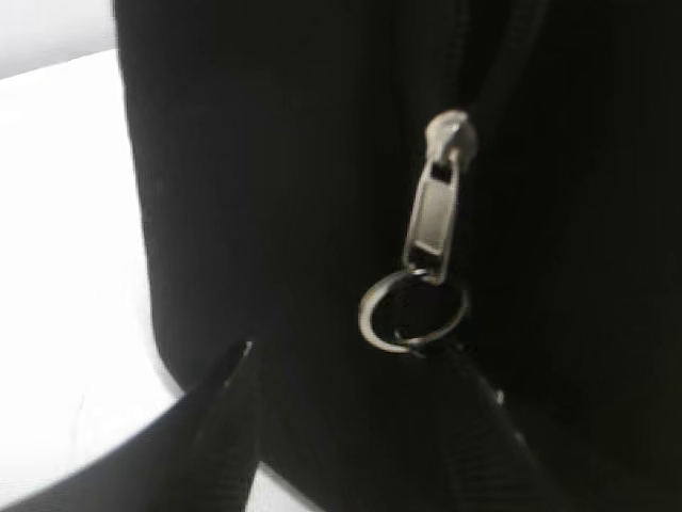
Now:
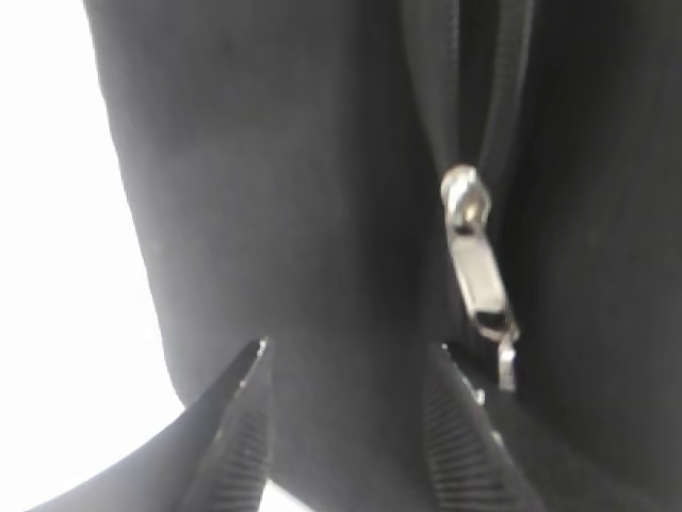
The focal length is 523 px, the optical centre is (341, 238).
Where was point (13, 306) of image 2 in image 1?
out of view
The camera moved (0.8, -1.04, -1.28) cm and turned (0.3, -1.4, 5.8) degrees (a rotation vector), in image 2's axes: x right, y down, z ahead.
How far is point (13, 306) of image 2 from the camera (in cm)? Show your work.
Match in image 1: out of view, so can't triangulate
Estimated depth ≈ 22.7 cm
